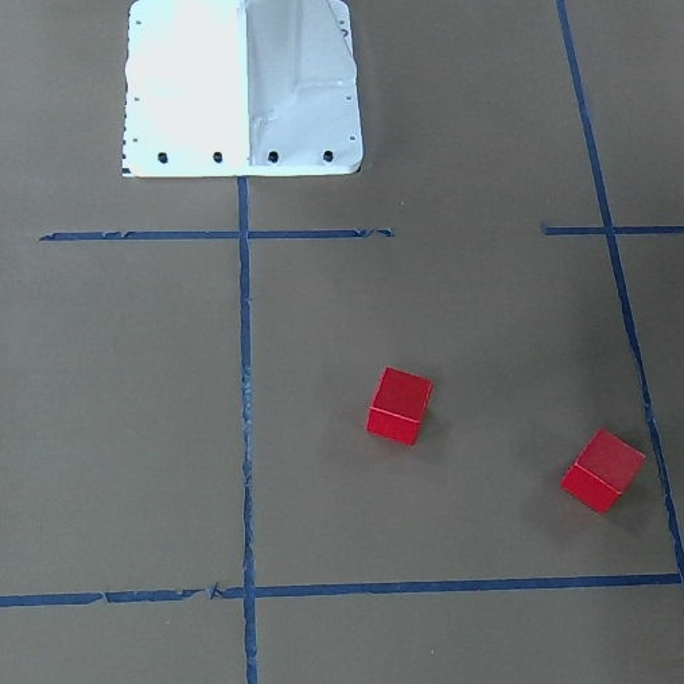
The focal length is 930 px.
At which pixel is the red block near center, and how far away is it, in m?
(399, 407), 0.862 m
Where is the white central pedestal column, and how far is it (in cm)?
(218, 81), 100.2 cm
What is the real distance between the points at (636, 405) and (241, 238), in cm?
44.5
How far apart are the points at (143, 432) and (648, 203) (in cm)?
61.4
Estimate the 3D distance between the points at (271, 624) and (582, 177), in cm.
62.7
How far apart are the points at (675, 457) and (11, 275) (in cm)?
69.8
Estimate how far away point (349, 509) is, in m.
0.878
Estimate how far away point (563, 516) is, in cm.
88.1
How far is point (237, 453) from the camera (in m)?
0.888
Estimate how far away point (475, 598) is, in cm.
84.4
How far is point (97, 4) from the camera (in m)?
1.127
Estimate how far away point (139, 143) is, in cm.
102.4
